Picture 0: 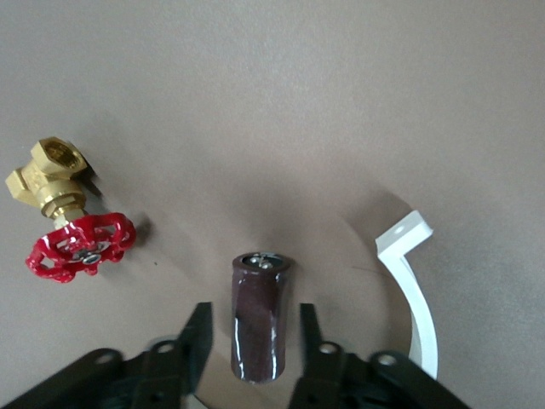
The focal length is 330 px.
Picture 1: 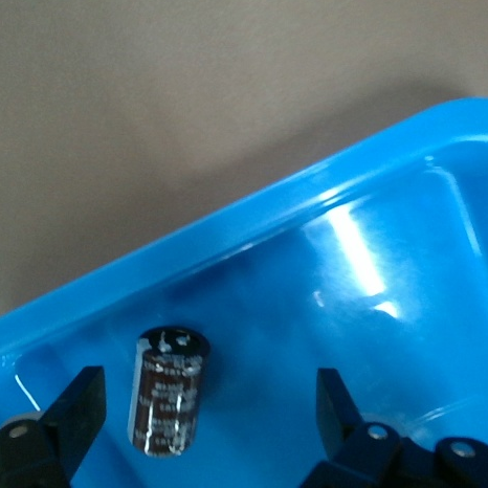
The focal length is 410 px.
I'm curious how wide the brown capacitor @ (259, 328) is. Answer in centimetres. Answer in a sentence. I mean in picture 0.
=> The span of the brown capacitor @ (259, 328) from edge to edge is 2.7 cm.
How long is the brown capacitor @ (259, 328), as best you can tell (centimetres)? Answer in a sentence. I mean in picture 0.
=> The overall length of the brown capacitor @ (259, 328) works out to 6.5 cm.
